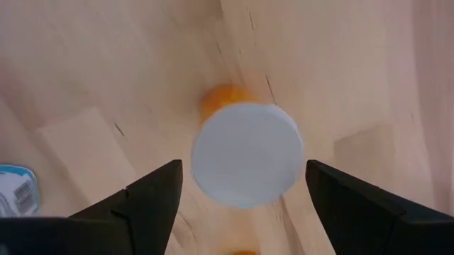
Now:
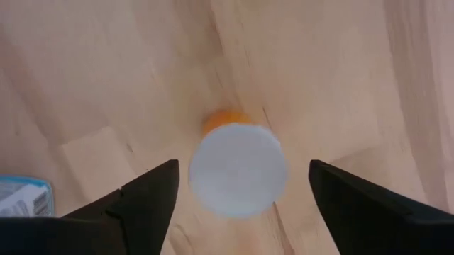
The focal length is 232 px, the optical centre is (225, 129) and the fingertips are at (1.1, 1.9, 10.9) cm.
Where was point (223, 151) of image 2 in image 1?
[230, 137]
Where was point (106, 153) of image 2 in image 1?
[93, 137]
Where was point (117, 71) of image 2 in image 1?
[97, 41]
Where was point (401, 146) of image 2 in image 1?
[411, 124]
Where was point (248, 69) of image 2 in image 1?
[251, 36]
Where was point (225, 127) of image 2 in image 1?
[231, 108]
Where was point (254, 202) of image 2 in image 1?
[260, 193]
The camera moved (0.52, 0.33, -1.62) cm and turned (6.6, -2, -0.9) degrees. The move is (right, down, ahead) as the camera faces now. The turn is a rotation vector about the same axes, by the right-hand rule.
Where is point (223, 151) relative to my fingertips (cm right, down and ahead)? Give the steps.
Same point in image 1: (230, 137)
Lens distortion: small
Without the rotation = (230, 137) rotated by (-6.6, 2, 0.9) degrees = (238, 164)
Disparity in x = 238 − 223 = 15 px
Pixels from centre = 238 − 225 = 13 px
Depth = (focal length × move right − pixels from centre × move ahead) / disparity = (232 × 0.52 − 13 × (-1.62)) / 15 = (120.64 − (-21.06)) / 15 = 141.7 / 15 = 9.4 cm
Right of the camera = (x − centre x) × depth / focal length = (223 − 225) × 9.4 / 232 = -0.1 cm
Down from the camera = (y − centre y) × depth / focal length = (151 − 129) × 9.4 / 232 = 0.9 cm
From the fingertips = (right, down, depth) − fingertips = (-0.1, 0.9, 9.4) − (1.1, 1.9, 10.9) = (-1.2, -1.0, -1.5) cm
Between the fingers? maybe
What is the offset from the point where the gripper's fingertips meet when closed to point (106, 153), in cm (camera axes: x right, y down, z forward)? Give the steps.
Same point in image 1: (93, 137)
Lens distortion: small
Without the rotation = (93, 137) rotated by (-6.6, 2, 0.9) degrees = (102, 162)
Disparity in y = 162 − 153 = 9 px, too small to triangulate
Depth by eye ≈ 16.7 cm
Right of the camera = (x − centre x) × depth / focal length = (106 − 225) × 16.7 / 232 = -8.6 cm
Down from the camera = (y − centre y) × depth / focal length = (153 − 129) × 16.7 / 232 = 1.7 cm
From the fingertips = (right, down, depth) − fingertips = (-8.6, 1.7, 16.7) − (1.1, 1.9, 10.9) = (-9.7, -0.2, 5.8) cm
Between the fingers? no
